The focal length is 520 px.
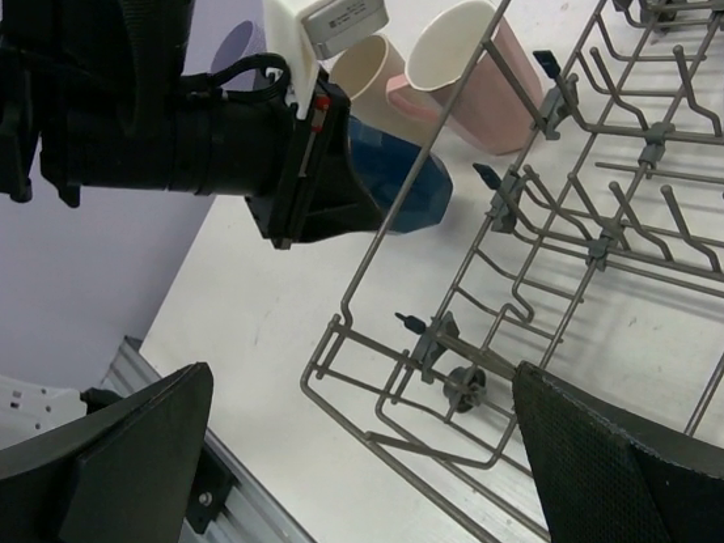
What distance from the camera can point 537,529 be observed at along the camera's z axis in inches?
12.83

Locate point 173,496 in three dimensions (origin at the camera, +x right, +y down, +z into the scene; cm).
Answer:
(-4.5, 5.3, 11.8)

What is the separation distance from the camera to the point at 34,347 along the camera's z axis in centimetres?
73.0

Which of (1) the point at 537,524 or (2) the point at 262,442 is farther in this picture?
(2) the point at 262,442

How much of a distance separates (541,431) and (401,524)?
1.041ft

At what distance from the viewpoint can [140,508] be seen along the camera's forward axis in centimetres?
10.3

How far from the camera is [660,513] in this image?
0.067 meters

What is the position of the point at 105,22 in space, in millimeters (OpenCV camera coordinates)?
(-103, -100, 210)

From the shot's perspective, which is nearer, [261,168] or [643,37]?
[261,168]

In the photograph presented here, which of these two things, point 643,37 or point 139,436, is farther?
point 643,37

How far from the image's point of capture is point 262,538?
475 millimetres

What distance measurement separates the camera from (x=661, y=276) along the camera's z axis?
1.095 ft

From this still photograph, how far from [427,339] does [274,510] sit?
0.268 meters

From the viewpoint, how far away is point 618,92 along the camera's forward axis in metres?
0.391

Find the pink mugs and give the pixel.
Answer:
[478, 85]

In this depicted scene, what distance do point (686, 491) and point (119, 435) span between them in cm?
9.3

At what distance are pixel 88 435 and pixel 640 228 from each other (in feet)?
1.080

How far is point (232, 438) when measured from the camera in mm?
562
